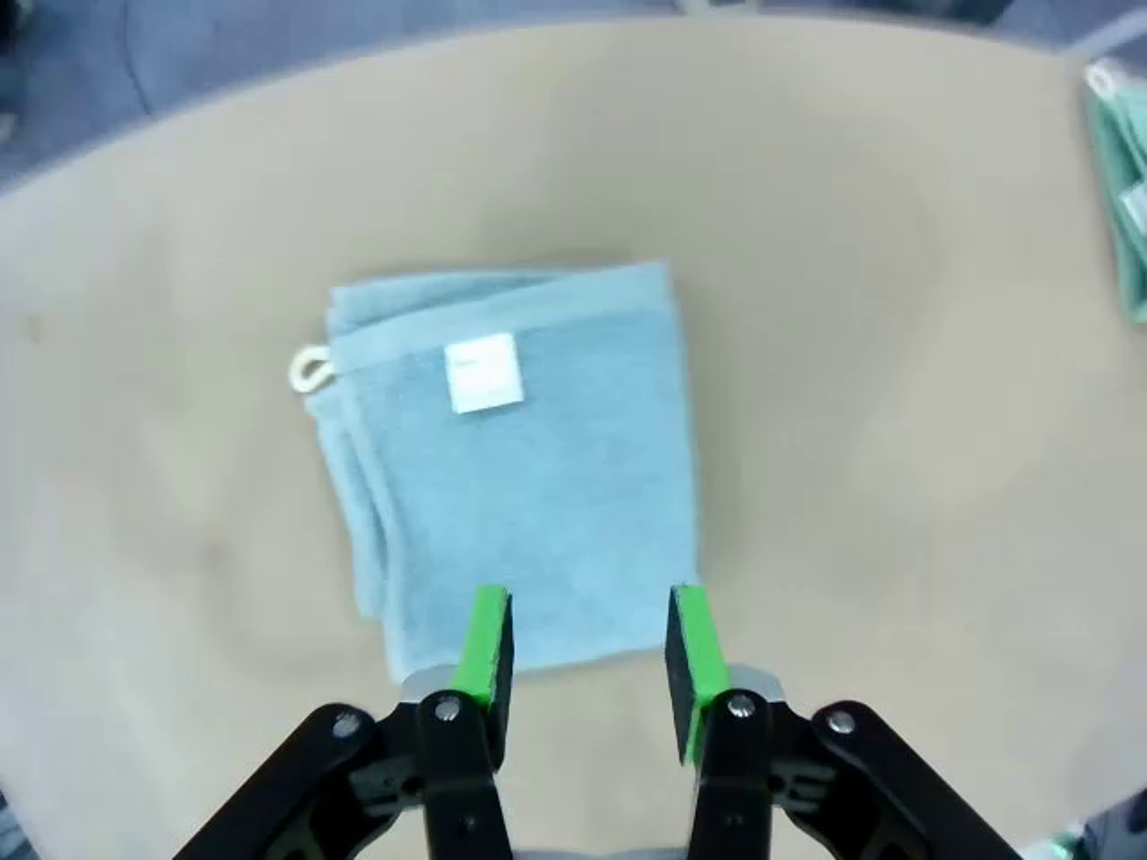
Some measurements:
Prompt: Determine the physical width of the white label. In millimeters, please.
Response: 35 millimetres

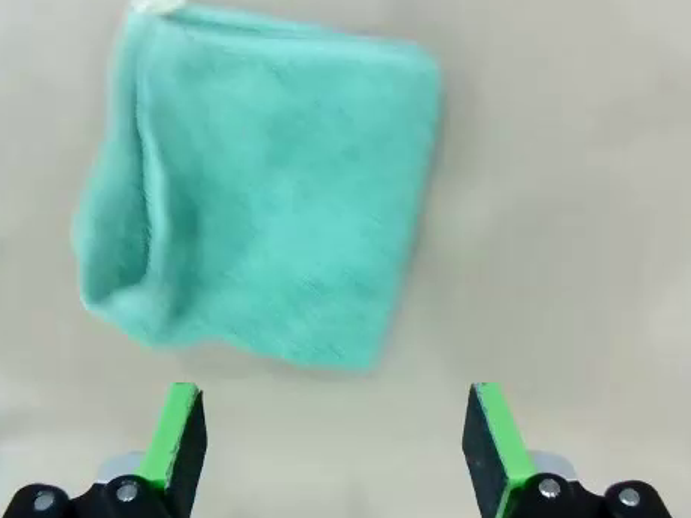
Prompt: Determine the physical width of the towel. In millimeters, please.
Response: 169 millimetres

